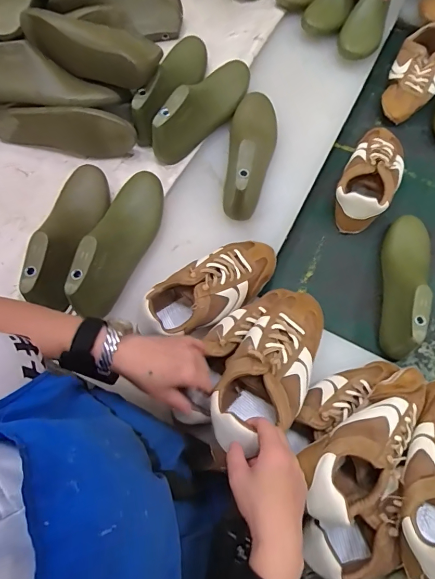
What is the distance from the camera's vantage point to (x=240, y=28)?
860 mm

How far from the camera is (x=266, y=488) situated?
353 mm

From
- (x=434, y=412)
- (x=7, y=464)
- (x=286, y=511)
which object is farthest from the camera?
(x=434, y=412)

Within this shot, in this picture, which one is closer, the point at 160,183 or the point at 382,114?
the point at 160,183

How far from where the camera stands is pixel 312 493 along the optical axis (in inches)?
16.97

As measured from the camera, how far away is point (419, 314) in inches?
23.66

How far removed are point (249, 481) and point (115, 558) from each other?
17.2 cm

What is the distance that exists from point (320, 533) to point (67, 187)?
63.2 centimetres

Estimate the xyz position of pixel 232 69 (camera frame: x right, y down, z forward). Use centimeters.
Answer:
(3.1, -45.0, 78.3)

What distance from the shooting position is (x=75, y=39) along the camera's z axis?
0.653 metres

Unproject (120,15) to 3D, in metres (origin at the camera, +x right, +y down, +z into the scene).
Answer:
(-0.197, -0.560, 0.783)

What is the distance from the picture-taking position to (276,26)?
87.2 cm

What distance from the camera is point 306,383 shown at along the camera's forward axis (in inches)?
20.16

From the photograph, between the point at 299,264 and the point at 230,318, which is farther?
the point at 299,264

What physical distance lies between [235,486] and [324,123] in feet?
2.414

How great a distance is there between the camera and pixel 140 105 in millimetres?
677

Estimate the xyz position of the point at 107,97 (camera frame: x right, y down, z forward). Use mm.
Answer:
(-200, -349, 694)

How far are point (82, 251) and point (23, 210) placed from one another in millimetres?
214

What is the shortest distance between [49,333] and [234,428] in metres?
0.227

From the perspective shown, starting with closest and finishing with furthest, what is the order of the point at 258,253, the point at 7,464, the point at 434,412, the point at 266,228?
the point at 7,464
the point at 434,412
the point at 258,253
the point at 266,228

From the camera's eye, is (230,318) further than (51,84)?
No

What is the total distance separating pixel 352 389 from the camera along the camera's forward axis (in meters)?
0.552

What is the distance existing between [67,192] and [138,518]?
54.5 cm
